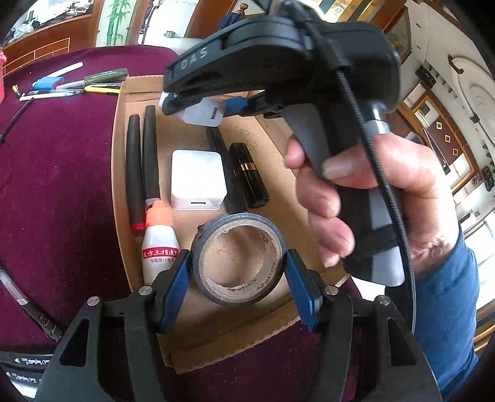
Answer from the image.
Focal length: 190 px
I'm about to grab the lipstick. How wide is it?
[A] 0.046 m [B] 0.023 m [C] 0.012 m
[B]
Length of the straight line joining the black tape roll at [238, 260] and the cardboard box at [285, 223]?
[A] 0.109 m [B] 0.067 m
[B]
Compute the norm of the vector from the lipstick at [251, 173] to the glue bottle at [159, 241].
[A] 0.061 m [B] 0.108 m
[B]
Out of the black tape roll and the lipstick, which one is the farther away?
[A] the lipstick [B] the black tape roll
[A]
